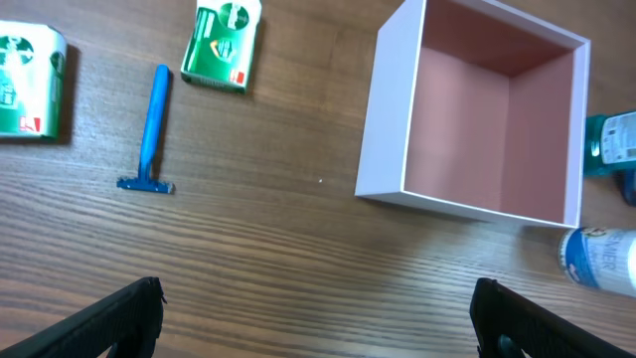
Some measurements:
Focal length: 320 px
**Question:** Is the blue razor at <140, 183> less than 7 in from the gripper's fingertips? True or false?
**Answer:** false

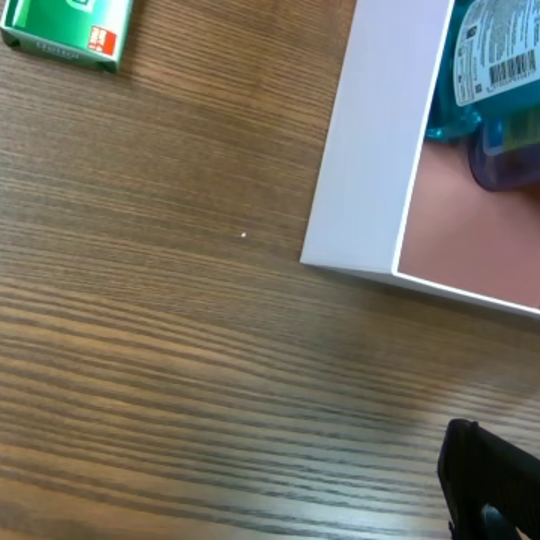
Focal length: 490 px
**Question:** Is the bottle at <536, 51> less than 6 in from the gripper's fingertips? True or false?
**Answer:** false

